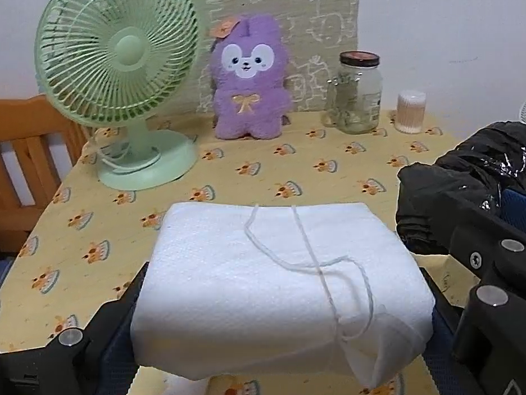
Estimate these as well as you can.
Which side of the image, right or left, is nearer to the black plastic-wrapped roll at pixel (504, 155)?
Right.
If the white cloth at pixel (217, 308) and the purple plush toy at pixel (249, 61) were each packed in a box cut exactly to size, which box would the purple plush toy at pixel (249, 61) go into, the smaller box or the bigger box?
The bigger box.
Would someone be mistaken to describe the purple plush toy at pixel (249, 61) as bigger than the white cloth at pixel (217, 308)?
No.
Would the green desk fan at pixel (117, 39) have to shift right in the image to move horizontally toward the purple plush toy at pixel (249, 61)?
Yes.
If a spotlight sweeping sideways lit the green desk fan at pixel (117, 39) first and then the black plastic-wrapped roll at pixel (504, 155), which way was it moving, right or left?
Right.
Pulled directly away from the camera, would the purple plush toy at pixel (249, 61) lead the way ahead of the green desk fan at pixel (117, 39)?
Yes.
